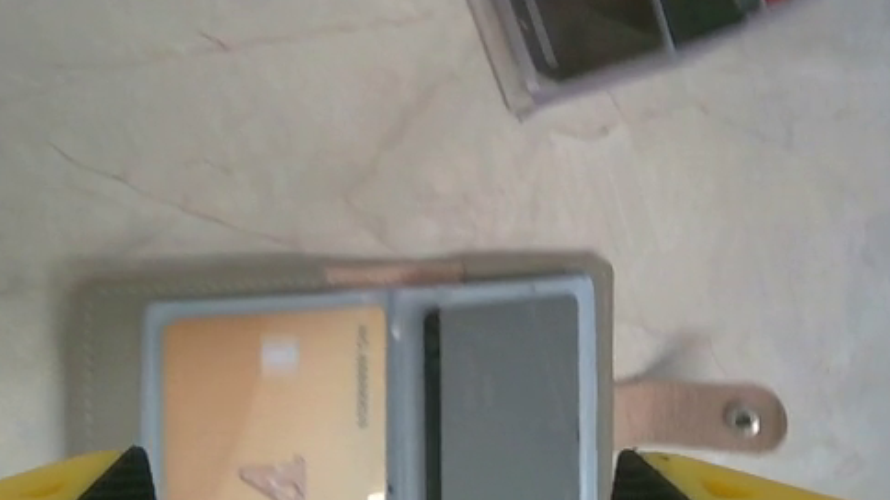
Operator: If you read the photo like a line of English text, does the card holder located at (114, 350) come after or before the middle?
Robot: Before
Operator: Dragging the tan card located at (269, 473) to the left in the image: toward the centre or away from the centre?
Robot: Away from the centre
